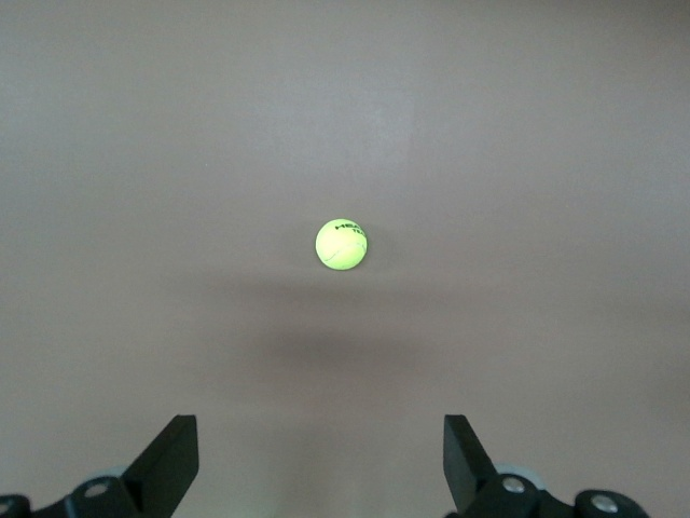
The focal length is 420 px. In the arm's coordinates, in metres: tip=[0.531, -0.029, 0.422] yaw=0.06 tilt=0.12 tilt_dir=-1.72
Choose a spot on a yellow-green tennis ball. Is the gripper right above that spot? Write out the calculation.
Yellow-green tennis ball: pixel (341, 237)
Where the gripper would land: (347, 254)
Gap right in the picture ≈ -0.007 m
Gap up in the picture ≈ 0.020 m
Picture right, in the arm's axes = (cos(yaw), sin(yaw)) = (cos(0.06), sin(0.06)) = (0.998, 0.060)
Picture up, in the arm's axes = (-sin(yaw), cos(yaw)) = (-0.060, 0.998)
Move = gap right × picture right + gap up × picture up = -0.007 × (0.998, 0.060) + 0.020 × (-0.060, 0.998) = (-0.008, 0.020) m
Goal = tip + move = (0.531, -0.029) + (-0.008, 0.020) = (0.523, -0.009) m
Distance to move = √((-0.008)² + 0.020²) = 0.022 m
Lined up (within 0.02 m)? 0.022 ≥ 0.02, so no
